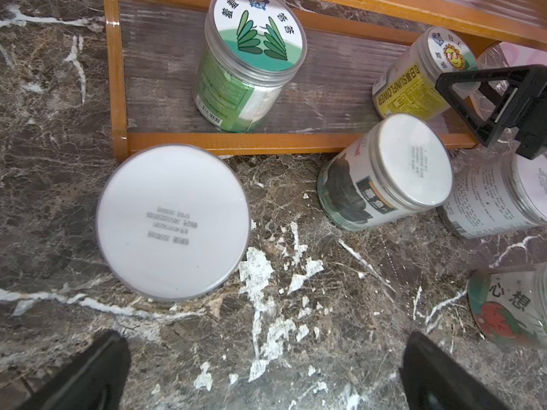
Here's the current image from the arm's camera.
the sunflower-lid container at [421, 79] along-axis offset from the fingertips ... 10.6 in
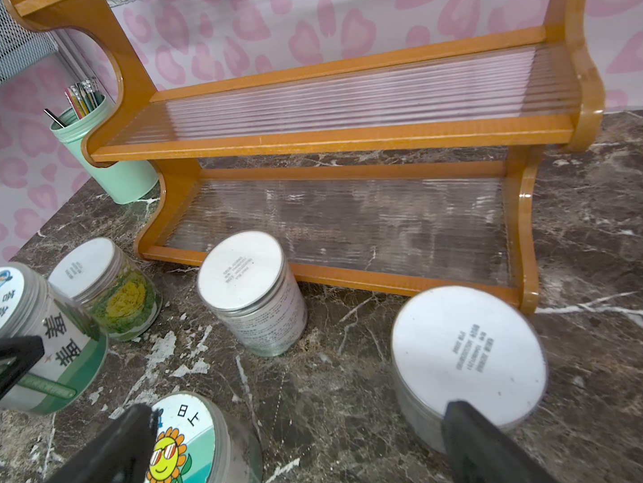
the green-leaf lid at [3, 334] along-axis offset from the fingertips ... 3.3 in
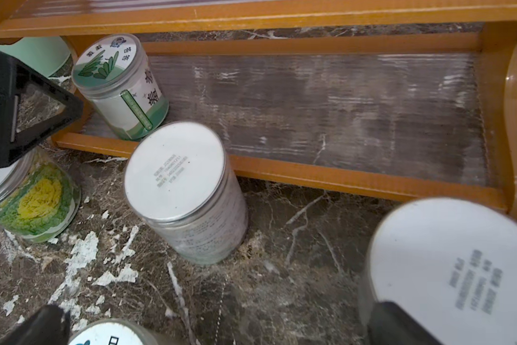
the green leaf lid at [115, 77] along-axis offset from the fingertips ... 10.1 in
